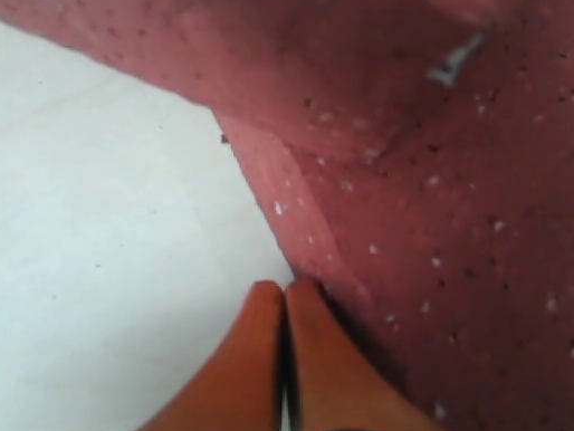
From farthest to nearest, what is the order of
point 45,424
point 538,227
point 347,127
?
point 45,424 > point 538,227 > point 347,127

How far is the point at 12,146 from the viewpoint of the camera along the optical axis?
0.456ft

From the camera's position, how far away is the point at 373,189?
0.335ft

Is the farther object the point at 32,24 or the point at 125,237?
the point at 125,237

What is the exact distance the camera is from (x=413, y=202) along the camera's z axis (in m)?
0.10

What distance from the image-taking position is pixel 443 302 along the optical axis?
99mm

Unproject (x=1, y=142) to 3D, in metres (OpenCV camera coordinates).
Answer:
(-0.073, -0.019, 0.139)

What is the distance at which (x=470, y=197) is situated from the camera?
10.3 cm

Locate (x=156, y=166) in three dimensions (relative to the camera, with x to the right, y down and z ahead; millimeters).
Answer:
(-34, -13, 144)

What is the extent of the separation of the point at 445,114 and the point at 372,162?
0.02 m

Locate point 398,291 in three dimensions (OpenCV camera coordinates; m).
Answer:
(0.020, 0.014, 0.100)

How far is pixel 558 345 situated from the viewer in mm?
101

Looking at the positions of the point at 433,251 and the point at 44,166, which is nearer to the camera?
the point at 433,251

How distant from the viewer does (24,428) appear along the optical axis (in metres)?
0.13

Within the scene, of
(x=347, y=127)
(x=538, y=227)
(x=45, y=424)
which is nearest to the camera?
(x=347, y=127)

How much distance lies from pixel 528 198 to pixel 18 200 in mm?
117

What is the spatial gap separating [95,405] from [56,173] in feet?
0.19

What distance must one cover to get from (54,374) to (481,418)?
0.10 metres

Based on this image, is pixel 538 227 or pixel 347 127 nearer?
pixel 347 127

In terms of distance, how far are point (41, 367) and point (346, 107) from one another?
100mm

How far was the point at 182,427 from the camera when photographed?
0.224 ft

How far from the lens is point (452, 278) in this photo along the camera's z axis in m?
0.10
